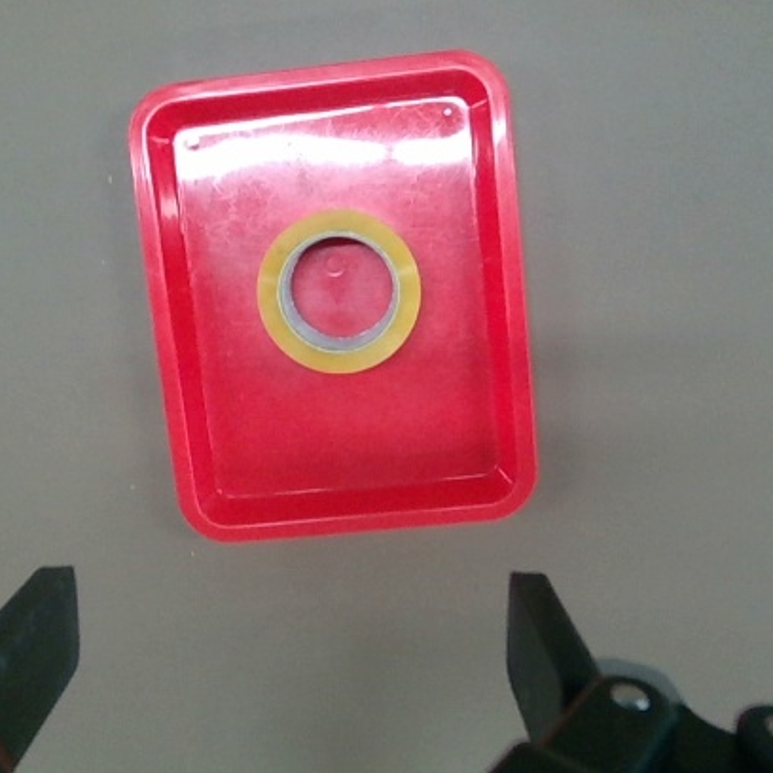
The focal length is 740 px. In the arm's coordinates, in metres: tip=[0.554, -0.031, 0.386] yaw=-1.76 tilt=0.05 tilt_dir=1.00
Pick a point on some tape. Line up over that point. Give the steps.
Tape: pixel (328, 353)
Going straight down, the gripper lands at: (352, 362)
Gap right in the image ~ -0.015 m
Gap up in the image ~ 0.006 m
Image right, in the arm's axes = (cos(yaw), sin(yaw)) = (cos(-1.76), sin(-1.76)) = (-0.188, -0.982)
Image up, in the arm's axes = (-sin(yaw), cos(yaw)) = (0.982, -0.188)
Move = gap right * image right + gap up * image up = -0.015 * (-0.188, -0.982) + 0.006 * (0.982, -0.188) = (0.009, 0.014) m
New position = tip + move = (0.554, -0.031) + (0.009, 0.014) = (0.563, -0.017) m
Distance to move = sqrt(0.009**2 + 0.014**2) = 0.017 m
Lined up to begin with (within 0.02 m)? 0.017 < 0.02, so yes
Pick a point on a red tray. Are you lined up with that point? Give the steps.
Red tray: pixel (311, 429)
Going straight down, the gripper lands at: (352, 362)
Gap right in the image ~ -0.033 m
Gap up in the image ~ -0.060 m
Image right, in the arm's axes = (cos(yaw), sin(yaw)) = (cos(-1.76), sin(-1.76)) = (-0.188, -0.982)
Image up, in the arm's axes = (-sin(yaw), cos(yaw)) = (0.982, -0.188)
Move = gap right * image right + gap up * image up = -0.033 * (-0.188, -0.982) + (-0.060) * (0.982, -0.188) = (-0.053, 0.044) m
New position = tip + move = (0.554, -0.031) + (-0.053, 0.044) = (0.501, 0.013) m
Distance to move = sqrt((-0.053)**2 + 0.044**2) = 0.069 m
Lined up (within 0.02 m)? 0.069 >= 0.02, so no
